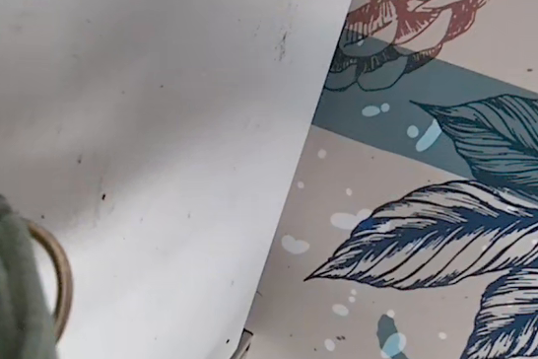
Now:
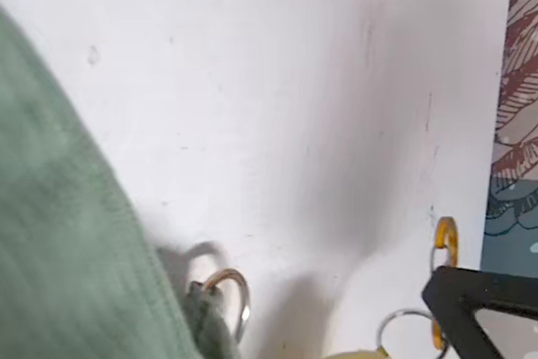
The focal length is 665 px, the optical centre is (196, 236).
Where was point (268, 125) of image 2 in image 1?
out of view
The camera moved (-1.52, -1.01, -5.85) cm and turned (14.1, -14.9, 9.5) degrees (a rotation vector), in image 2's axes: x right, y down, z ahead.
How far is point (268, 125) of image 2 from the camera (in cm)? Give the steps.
In image 1: out of view, so can't triangulate
Depth by eye ~ 21.3 cm
